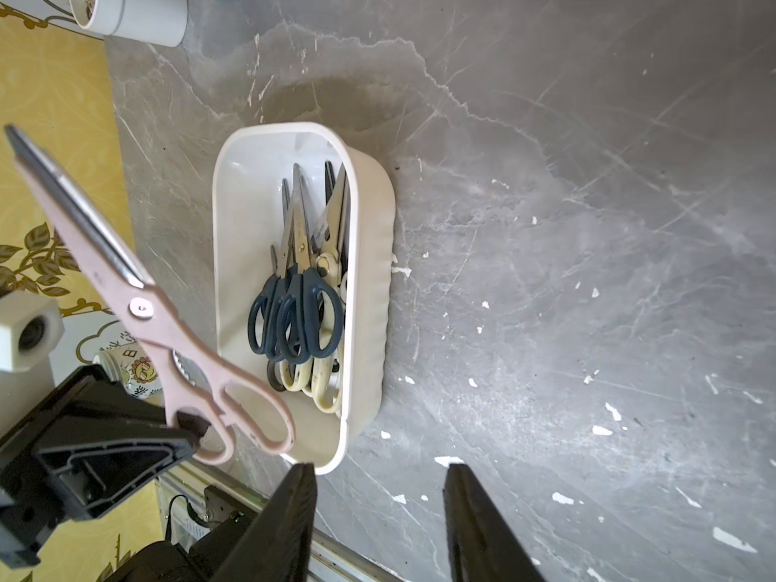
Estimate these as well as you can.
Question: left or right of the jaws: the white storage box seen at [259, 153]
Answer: left

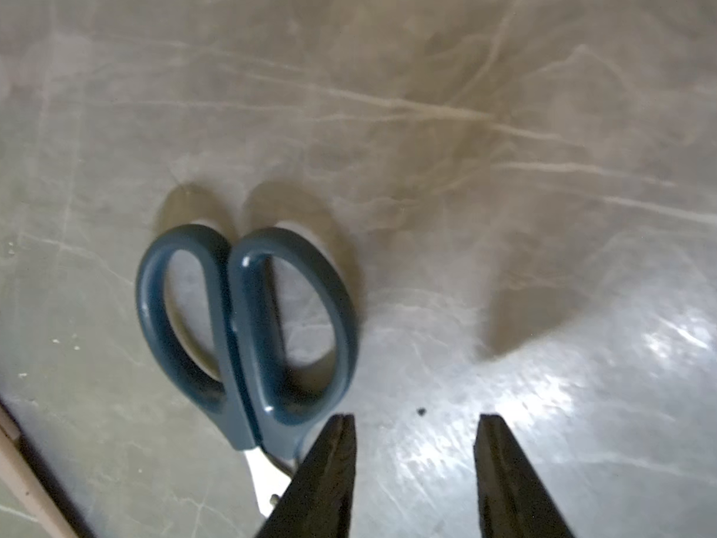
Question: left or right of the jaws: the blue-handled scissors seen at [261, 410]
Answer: left

